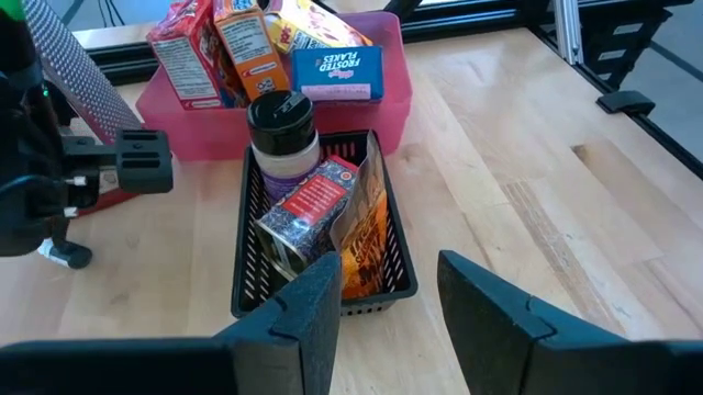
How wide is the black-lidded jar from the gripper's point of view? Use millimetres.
45 millimetres.

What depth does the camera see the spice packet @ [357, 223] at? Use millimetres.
177 millimetres.

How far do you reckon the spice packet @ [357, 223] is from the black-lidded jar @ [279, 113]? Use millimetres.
100 millimetres.

